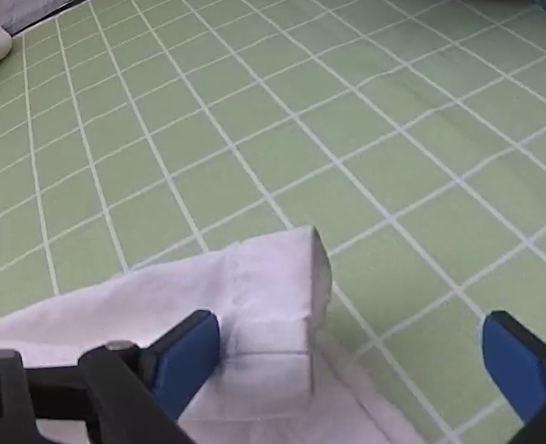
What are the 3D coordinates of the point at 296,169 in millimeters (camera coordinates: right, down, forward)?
(11, -26, 270)

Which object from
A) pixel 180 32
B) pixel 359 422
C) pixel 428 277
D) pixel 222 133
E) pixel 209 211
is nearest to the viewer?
pixel 359 422

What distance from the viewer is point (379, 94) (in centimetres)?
29.4

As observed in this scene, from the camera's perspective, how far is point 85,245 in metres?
0.268

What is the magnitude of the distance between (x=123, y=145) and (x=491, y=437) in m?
0.252

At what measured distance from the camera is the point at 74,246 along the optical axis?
0.887 feet

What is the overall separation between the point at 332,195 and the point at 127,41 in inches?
9.98

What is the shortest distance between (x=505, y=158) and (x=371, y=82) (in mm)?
96

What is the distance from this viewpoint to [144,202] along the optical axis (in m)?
0.279

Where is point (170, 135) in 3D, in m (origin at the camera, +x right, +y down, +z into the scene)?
(-0.060, -0.049, 0.313)

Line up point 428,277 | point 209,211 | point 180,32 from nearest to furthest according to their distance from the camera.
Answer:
point 428,277 < point 209,211 < point 180,32

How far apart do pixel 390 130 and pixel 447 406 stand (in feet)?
0.483

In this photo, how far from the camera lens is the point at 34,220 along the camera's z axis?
0.293 m

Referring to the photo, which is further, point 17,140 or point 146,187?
point 17,140

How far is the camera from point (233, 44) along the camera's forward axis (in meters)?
0.370

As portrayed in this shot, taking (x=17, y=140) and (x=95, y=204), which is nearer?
(x=95, y=204)

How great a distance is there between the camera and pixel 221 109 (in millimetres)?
318

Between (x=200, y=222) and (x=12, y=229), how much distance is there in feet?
0.397

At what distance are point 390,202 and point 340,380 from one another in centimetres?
8.8

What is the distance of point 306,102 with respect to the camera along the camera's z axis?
0.304m

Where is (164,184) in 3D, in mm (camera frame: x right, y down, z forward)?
(-57, -19, 285)

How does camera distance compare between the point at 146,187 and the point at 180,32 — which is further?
the point at 180,32

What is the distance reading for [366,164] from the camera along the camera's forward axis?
0.856 feet
